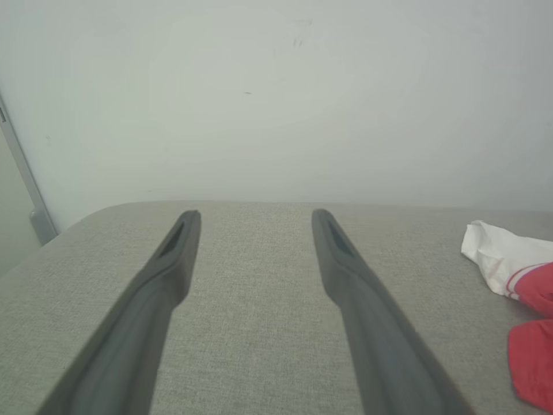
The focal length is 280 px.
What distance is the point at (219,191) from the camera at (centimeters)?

Approximately 69 cm.

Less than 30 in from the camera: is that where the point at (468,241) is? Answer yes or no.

Yes.

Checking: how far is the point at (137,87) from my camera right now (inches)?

Approximately 23 in.

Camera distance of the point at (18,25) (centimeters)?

Approximately 54 cm.

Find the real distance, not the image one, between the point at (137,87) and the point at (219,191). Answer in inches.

Approximately 12 in.

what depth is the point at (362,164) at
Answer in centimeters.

Approximately 62 cm.

